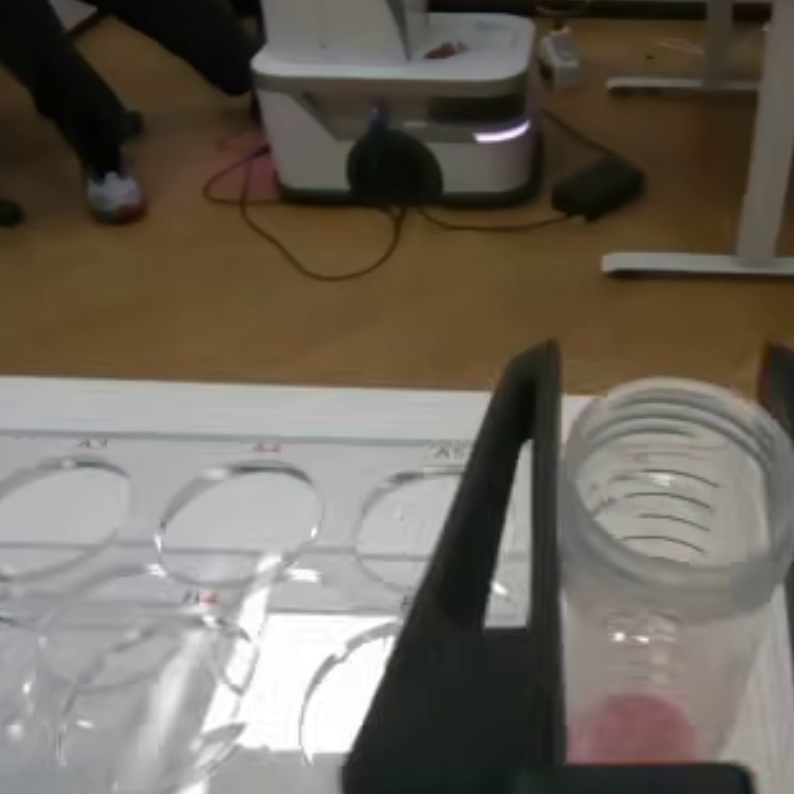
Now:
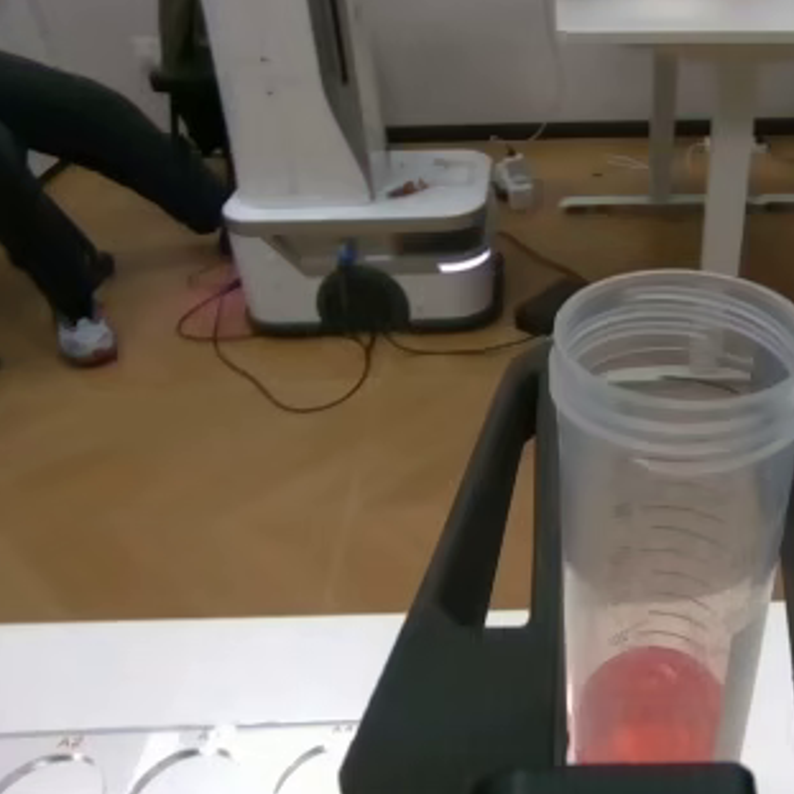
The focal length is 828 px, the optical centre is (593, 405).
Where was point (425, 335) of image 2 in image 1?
[457, 210]
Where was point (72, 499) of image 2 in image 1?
[94, 352]
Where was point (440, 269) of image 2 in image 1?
[476, 139]
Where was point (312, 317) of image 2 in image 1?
[342, 185]
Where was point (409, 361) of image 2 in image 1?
[440, 235]
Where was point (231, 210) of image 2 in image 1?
[259, 64]
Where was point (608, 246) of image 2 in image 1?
[654, 131]
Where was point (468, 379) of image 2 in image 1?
[499, 256]
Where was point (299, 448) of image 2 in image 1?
[324, 315]
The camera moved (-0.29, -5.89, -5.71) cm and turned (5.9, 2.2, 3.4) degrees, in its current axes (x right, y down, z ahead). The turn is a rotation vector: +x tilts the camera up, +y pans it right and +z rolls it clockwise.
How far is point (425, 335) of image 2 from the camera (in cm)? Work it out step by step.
Same point in image 1: (457, 210)
Lens distortion: small
With the camera's turn undone = (457, 210) rotated by (-5.9, -2.2, -3.4) degrees = (418, 306)
Parallax in y = 306 - 335 = -29 px
Pixels from centre = 306 - 405 = -99 px
Depth = (focal length * move down - pixels from centre * move ahead) / parallax = (828 * (-5.89) - (-99) * (-5.71)) / (-29) = (-4876.92 - 565.29) / (-29) = -5442.21 / (-29) = 187.7 cm
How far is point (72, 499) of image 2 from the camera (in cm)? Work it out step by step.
Same point in image 1: (94, 352)
Lens distortion: small
With the camera's turn undone = (94, 352) rotated by (-5.9, -2.2, -3.4) degrees = (50, 468)
Parallax in y = 468 - 499 = -31 px
Pixels from centre = 468 - 405 = 63 px
Depth = (focal length * move down - pixels from centre * move ahead) / parallax = (828 * (-5.89) - 63 * (-5.71)) / (-31) = (-4876.92 - (-359.73)) / (-31) = -4517.19 / (-31) = 145.7 cm
